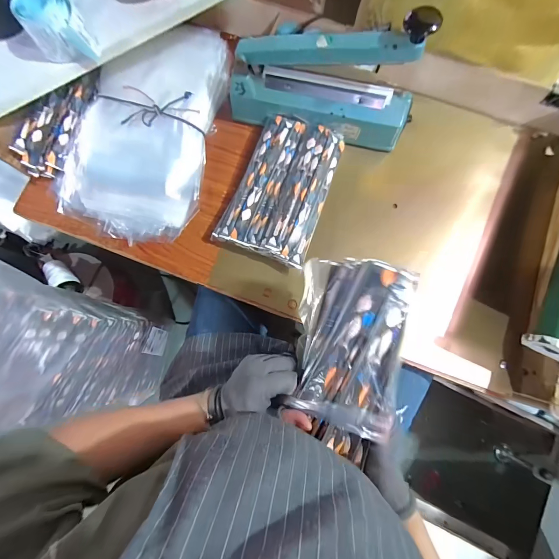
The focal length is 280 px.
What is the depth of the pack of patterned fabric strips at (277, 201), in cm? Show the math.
Edge pixels: (301, 119), (254, 252)
Actual span ≈ 24.3 cm
Span in the image = √((301 - 254)² + (252 - 119)²) = 141 px
Depth = focal length · actual span / span in the image = 280 · 24.3 / 141 = 48.3 cm
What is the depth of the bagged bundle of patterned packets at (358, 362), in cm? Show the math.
Edge pixels: (369, 259), (337, 454)
Actual span ≈ 22.2 cm
Span in the image = √((369 - 337)² + (454 - 259)²) = 198 px
Depth = focal length · actual span / span in the image = 280 · 22.2 / 198 = 31.4 cm
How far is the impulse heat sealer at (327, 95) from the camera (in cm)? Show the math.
Edge pixels: (234, 53), (423, 53)
Actual span ≈ 29.7 cm
Span in the image = 423 - 234 = 189 px
Depth = focal length · actual span / span in the image = 280 · 29.7 / 189 = 44.0 cm
